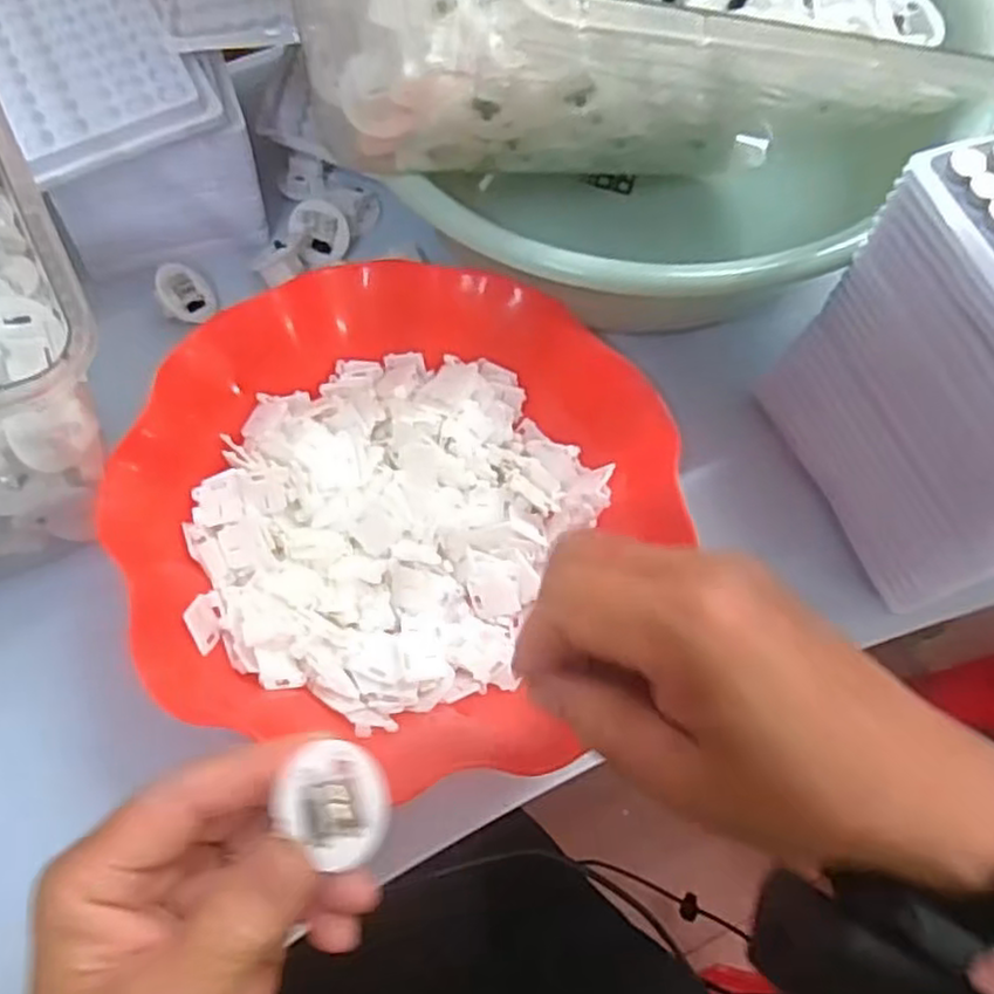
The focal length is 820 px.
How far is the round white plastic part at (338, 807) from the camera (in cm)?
22.0
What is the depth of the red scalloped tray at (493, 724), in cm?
35.0
